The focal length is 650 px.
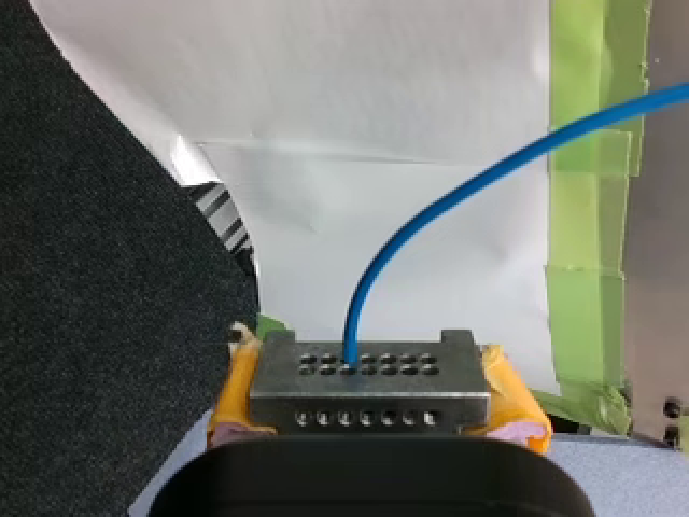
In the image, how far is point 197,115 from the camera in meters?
0.475

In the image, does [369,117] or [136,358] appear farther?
[136,358]

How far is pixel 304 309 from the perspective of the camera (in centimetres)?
54.6

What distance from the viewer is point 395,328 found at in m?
0.497

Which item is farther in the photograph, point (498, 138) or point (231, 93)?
point (231, 93)

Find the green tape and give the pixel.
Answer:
(588, 246)

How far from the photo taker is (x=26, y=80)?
1.510ft

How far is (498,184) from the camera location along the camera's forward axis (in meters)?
0.364

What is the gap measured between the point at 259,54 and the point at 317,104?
1.81 inches

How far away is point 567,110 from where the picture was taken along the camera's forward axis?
316 millimetres

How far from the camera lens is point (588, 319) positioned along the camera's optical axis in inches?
15.68

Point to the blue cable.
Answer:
(352, 332)

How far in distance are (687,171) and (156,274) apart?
365mm

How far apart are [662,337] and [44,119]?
1.415 feet

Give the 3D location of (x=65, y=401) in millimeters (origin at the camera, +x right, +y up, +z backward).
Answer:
(-189, -97, -443)

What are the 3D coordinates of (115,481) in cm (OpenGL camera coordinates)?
(-17.0, -16.5, -48.0)

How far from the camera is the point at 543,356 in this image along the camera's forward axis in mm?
439

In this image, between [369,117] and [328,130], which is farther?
[328,130]

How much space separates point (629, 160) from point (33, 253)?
370mm
